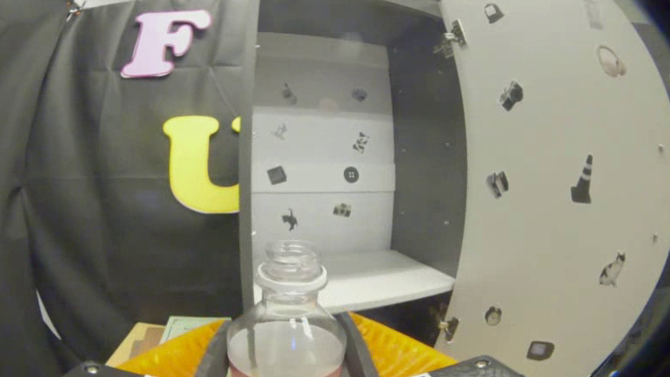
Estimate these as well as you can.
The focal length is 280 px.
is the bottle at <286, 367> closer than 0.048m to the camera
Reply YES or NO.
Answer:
NO.
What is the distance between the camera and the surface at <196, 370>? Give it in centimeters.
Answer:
8cm from the camera.
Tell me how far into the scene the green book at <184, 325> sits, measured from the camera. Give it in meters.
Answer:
Estimated at 0.56m.
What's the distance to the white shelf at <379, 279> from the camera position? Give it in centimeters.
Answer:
It's about 51cm away.
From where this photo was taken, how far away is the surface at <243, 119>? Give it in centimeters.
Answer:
It's about 31cm away.
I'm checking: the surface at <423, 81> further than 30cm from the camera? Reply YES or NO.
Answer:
YES.
